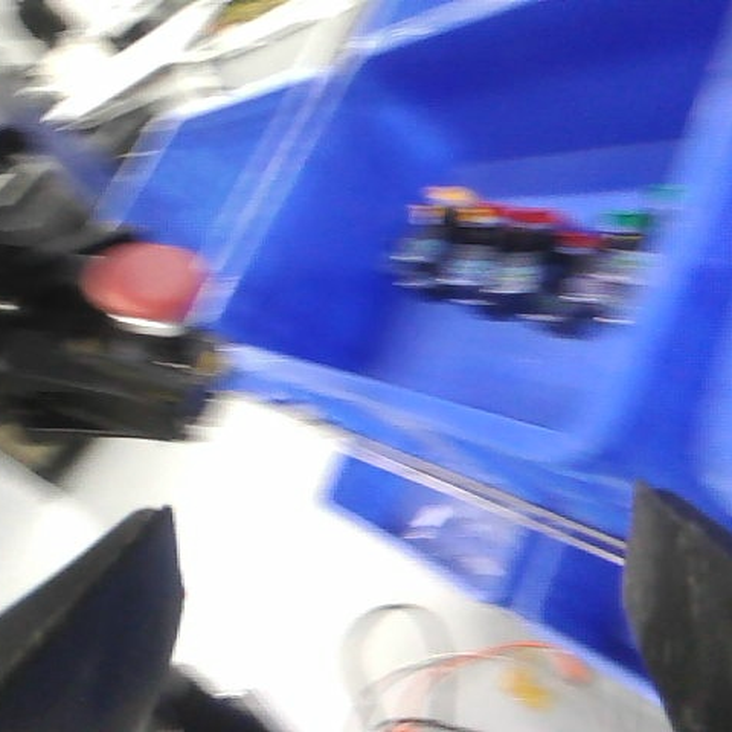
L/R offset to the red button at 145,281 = 89mm to the left.
